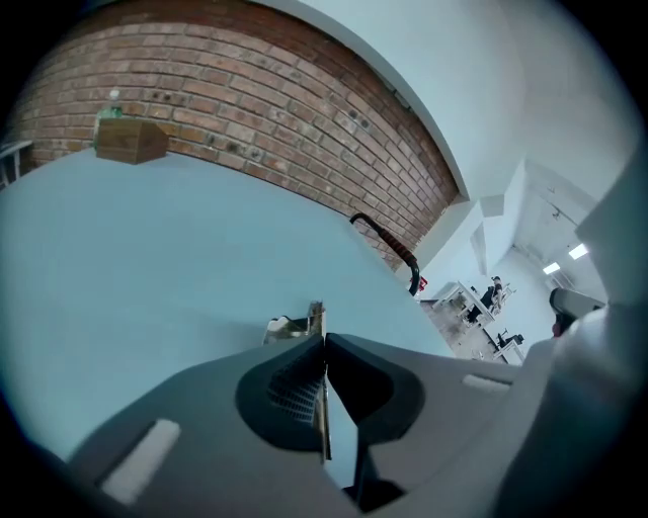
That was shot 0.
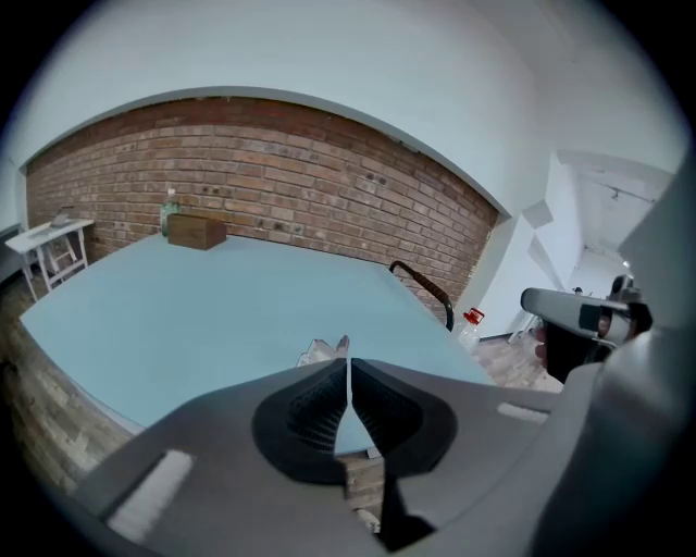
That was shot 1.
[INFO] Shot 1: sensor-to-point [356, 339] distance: 33.9 cm
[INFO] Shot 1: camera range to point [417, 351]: 34.9 cm
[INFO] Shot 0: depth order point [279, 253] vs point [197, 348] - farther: point [279, 253]
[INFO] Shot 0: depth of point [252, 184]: 47.6 cm
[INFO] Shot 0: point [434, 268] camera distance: 126.9 cm
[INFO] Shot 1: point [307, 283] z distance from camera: 50.2 cm
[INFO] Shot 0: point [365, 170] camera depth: 68.4 cm
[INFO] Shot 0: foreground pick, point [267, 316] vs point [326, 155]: point [267, 316]
